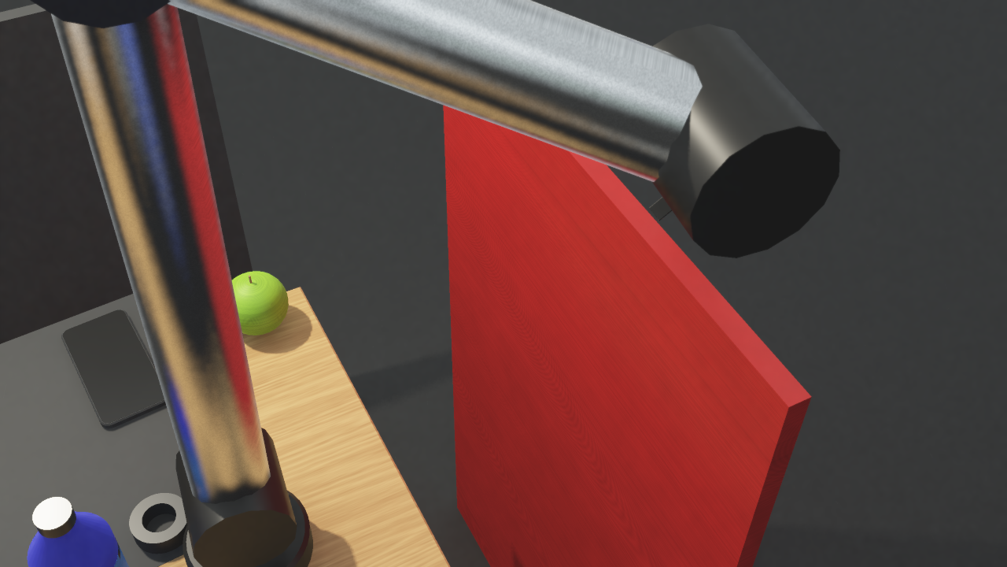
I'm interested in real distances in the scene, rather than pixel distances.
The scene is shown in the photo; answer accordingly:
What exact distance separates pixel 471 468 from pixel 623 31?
1488mm

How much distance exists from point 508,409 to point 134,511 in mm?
486

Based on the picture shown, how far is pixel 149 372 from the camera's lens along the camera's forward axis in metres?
1.19

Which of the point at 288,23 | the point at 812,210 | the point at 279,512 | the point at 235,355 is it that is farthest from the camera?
the point at 279,512

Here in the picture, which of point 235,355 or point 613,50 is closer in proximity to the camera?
point 613,50

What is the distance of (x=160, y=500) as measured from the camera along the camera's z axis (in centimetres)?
106.8

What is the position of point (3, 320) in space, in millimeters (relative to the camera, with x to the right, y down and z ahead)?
(-703, 51, 1556)

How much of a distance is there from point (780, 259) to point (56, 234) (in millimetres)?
1371

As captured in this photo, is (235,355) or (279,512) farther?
(279,512)

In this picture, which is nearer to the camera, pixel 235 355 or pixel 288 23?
pixel 288 23

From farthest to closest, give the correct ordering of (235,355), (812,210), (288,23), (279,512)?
1. (279,512)
2. (235,355)
3. (812,210)
4. (288,23)

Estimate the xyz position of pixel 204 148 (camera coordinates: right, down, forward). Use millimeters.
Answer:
(-189, -85, 700)

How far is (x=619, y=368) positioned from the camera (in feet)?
3.36

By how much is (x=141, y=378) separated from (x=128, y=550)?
204 millimetres

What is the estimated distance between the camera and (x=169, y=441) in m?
1.14

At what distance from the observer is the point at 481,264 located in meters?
1.29

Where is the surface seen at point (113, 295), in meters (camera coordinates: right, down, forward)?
(-0.571, 0.018, 1.620)

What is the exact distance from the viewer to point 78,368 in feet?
3.91

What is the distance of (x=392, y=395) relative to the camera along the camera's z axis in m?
1.98

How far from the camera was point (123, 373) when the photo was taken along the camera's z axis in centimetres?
118.8

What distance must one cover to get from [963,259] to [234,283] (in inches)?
62.73

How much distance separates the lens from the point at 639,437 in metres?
1.04

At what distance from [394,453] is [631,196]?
1.07m
